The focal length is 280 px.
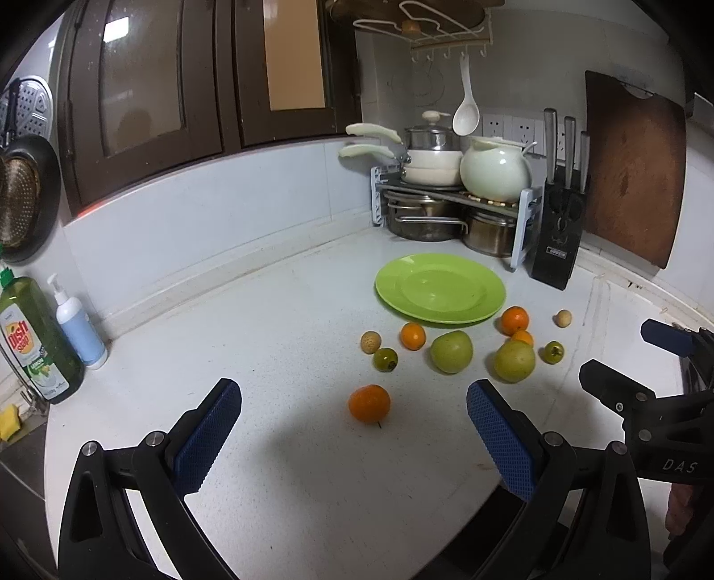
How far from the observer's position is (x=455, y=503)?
0.579 feet

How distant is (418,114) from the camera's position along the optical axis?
22.99 inches

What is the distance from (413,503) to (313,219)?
1.951ft

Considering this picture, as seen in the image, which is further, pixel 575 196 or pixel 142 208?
pixel 142 208

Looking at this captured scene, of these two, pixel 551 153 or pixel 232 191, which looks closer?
pixel 551 153

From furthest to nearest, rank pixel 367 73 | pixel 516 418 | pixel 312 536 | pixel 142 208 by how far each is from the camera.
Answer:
pixel 367 73
pixel 142 208
pixel 312 536
pixel 516 418

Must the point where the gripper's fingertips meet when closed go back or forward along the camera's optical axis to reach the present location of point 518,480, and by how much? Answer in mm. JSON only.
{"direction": "back", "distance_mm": 71}

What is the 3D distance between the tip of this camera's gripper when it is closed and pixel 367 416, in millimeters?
131

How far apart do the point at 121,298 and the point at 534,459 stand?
606mm

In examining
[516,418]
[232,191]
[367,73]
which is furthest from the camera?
[367,73]

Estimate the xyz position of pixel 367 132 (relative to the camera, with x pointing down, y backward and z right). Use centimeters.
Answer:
(-38.3, -53.0, 2.9)

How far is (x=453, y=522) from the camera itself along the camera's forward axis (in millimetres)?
162

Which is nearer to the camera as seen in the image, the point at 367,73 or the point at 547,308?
the point at 547,308

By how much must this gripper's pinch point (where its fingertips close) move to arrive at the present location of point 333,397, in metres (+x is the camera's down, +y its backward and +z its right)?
(0.068, -0.158, -0.022)

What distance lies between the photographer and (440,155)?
0.53 metres

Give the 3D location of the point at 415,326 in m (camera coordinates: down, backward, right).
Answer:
(0.029, -0.338, 0.077)

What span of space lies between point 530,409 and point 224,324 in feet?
1.47

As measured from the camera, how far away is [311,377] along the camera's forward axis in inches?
12.36

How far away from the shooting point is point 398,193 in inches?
23.28

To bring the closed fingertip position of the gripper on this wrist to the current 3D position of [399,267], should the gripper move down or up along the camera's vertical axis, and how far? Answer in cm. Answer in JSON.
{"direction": "up", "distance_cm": 9.9}

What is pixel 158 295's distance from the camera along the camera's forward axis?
434 millimetres

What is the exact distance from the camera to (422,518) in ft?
0.56

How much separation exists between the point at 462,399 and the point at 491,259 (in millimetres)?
386

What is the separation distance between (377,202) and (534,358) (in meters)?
0.56

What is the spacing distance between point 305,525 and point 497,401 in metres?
0.19

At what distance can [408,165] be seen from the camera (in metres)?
0.57

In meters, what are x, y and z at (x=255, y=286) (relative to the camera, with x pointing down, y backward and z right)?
(-0.032, -0.503, -0.188)
